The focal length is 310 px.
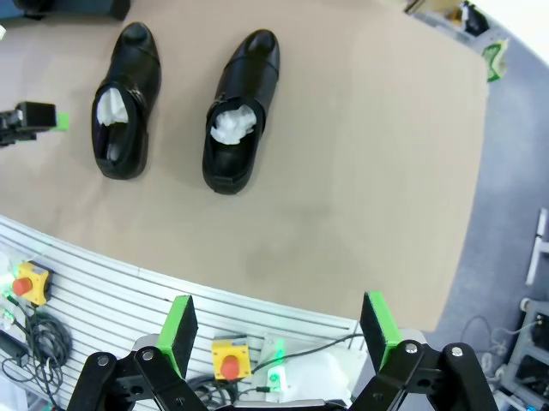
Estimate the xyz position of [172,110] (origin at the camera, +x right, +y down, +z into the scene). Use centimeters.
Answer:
(-16.4, -16.2, 46.6)

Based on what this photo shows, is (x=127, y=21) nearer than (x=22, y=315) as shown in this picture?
Yes

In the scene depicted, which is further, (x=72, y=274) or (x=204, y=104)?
(x=72, y=274)

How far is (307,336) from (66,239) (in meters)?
0.52

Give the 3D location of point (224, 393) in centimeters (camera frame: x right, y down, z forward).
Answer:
(-11.3, 40.7, 61.1)

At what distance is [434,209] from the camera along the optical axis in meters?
0.51

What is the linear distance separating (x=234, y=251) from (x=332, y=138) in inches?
9.43

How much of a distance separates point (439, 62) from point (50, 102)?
74.4 cm

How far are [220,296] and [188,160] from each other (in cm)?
29.3

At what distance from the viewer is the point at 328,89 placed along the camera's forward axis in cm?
48.7

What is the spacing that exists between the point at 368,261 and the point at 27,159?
0.64 m

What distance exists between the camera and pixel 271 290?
492 millimetres

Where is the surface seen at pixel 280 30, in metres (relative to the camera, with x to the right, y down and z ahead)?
(0.009, -0.313, 0.475)

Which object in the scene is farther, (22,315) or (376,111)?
(22,315)

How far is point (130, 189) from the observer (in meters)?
0.47

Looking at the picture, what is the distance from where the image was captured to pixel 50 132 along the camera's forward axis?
1.456 ft

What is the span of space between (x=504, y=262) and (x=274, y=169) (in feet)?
5.88

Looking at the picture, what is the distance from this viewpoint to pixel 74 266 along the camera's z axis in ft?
1.92

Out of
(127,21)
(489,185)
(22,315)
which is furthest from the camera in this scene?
(489,185)

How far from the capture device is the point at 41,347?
1.846ft

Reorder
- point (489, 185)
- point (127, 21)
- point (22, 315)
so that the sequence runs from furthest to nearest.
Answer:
point (489, 185) → point (22, 315) → point (127, 21)

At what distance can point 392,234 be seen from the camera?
1.666 ft

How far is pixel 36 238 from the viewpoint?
0.57 meters
